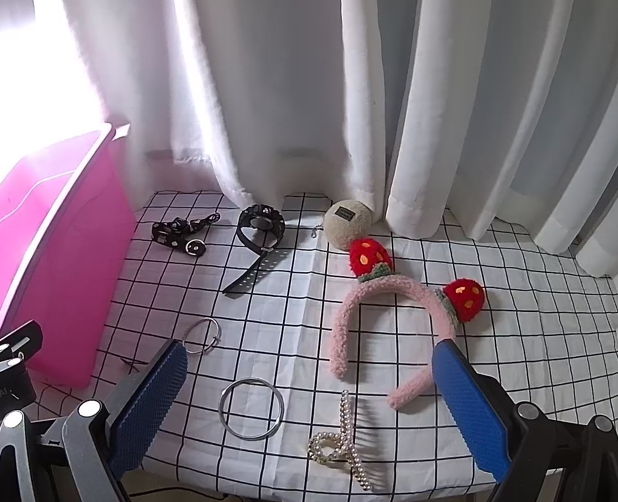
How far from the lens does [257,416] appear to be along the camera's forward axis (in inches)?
11.74

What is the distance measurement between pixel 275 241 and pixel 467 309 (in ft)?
0.913

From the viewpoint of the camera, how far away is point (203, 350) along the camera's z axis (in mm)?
343

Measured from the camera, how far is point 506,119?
0.982 feet

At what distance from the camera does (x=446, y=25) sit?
0.708 feet

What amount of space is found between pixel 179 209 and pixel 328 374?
36.5 cm

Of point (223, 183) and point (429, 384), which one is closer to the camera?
point (429, 384)

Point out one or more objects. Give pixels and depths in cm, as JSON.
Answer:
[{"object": "tabletop", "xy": [535, 323], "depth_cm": 35.2}]

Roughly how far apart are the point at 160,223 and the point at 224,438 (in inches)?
12.71

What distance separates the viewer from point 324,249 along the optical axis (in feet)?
1.434

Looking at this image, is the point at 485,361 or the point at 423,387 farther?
the point at 485,361

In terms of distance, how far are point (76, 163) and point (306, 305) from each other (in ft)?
1.409

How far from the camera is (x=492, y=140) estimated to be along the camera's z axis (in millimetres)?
334

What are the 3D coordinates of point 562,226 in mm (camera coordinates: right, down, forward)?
(411, -45, 378)

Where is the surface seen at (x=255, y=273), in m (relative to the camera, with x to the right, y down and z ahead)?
(-0.073, 0.031, 0.416)

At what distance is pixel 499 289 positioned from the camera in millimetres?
391

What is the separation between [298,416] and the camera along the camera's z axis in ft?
0.981

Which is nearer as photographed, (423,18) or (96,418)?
(96,418)
